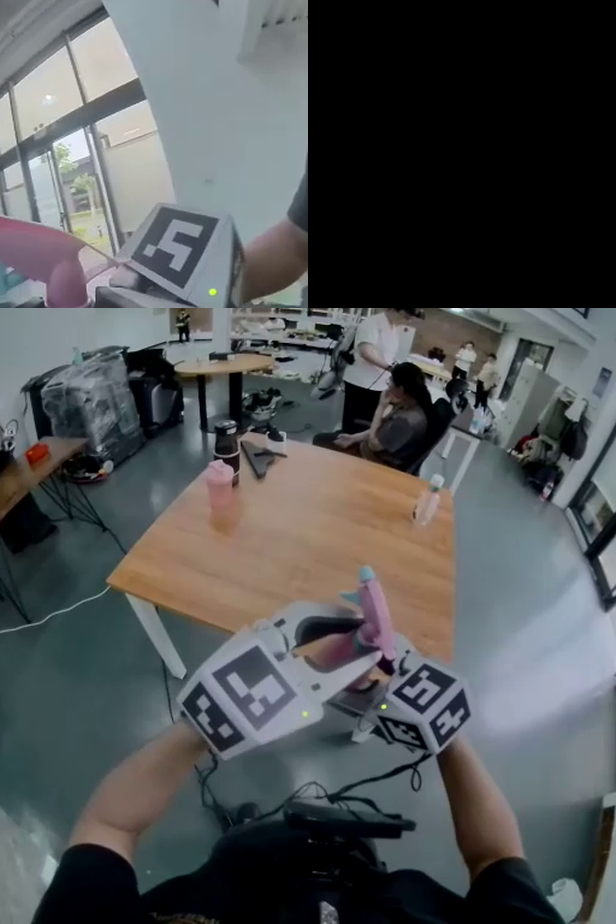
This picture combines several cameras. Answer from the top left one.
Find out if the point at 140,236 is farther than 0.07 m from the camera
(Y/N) Y
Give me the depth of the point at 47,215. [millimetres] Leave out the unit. 2717
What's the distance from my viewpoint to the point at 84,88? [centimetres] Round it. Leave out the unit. 281
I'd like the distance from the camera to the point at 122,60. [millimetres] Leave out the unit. 2747
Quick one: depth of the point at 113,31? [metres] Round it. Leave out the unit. 2.84
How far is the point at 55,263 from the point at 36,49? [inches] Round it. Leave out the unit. 160
